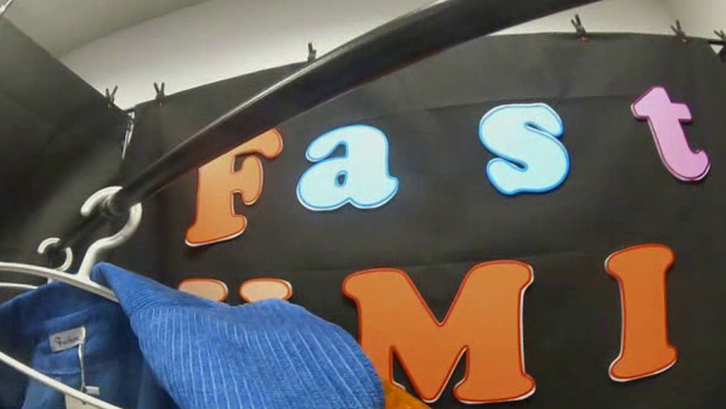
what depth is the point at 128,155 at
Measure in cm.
~109.4 cm
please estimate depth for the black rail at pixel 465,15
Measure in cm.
~12.1 cm
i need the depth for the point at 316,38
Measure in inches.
~67.0 in
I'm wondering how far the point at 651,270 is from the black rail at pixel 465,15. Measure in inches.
~32.0 in
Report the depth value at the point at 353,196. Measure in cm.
~90.8 cm
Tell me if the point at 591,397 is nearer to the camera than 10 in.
Nope
